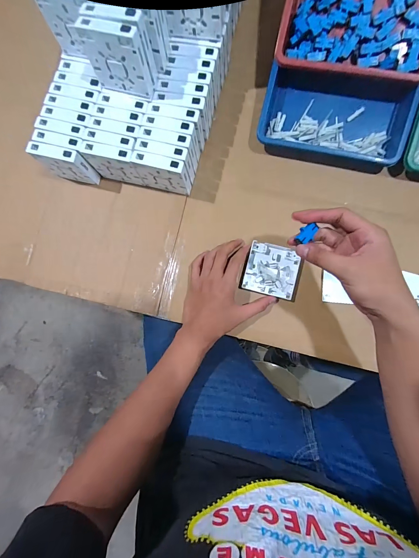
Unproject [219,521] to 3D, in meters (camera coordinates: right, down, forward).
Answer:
(0.010, 0.246, 0.270)

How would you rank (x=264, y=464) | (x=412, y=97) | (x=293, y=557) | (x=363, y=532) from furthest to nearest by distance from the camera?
(x=412, y=97) → (x=264, y=464) → (x=363, y=532) → (x=293, y=557)

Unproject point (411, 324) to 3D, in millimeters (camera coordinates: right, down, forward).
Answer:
(216, 49, 284)

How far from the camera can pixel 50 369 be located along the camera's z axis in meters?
1.234

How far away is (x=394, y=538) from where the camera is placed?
0.887 ft

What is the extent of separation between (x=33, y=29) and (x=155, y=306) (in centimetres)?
59.7

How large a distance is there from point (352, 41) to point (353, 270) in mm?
393

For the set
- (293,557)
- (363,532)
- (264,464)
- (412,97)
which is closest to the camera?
(293,557)

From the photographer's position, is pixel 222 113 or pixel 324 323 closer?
pixel 324 323

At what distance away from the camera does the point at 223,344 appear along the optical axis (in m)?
0.478

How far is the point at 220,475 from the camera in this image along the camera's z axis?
374mm

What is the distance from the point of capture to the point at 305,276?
457mm

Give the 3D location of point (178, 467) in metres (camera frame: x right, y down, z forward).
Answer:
(-0.046, 0.278, 0.390)

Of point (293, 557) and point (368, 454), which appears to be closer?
point (293, 557)

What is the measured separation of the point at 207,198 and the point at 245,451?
41.3 cm

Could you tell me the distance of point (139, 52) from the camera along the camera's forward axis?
1.193 ft

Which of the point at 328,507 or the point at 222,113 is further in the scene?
the point at 222,113

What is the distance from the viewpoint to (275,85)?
456 mm

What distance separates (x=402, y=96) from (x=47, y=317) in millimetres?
1440

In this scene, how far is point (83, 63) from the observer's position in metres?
0.443

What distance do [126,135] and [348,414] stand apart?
0.579 meters

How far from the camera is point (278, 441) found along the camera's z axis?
0.387 metres

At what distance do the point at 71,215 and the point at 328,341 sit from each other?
528 millimetres
